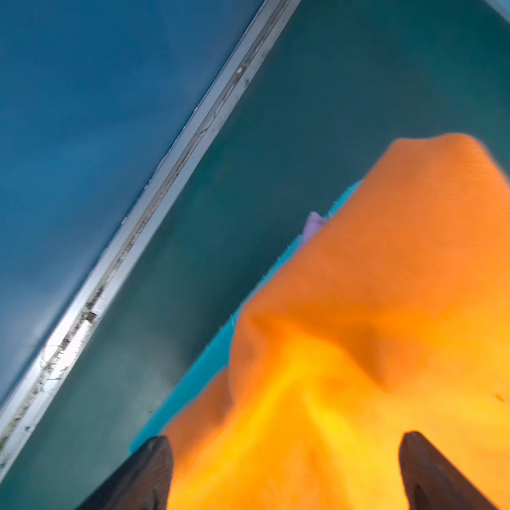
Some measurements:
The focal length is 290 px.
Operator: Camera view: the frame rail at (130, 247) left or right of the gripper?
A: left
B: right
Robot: A
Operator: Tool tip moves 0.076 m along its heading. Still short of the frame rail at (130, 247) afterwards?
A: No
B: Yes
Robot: B
